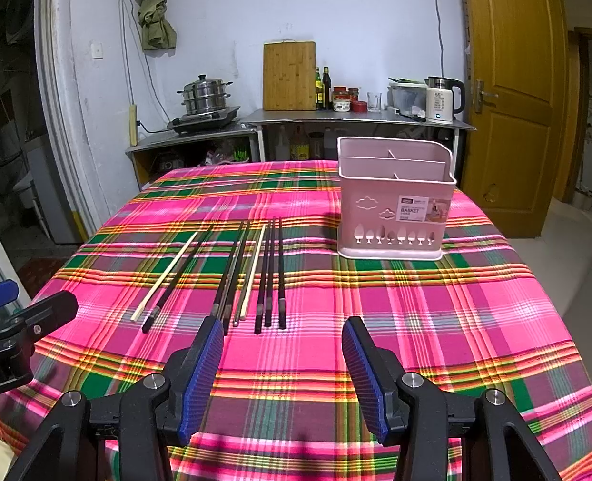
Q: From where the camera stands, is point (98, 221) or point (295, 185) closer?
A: Closer: point (295, 185)
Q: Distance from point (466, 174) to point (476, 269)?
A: Around 139 cm.
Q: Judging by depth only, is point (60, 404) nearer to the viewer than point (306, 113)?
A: Yes.
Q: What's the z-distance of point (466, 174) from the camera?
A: Roughly 145 cm.
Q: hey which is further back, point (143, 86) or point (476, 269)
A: Farther: point (143, 86)
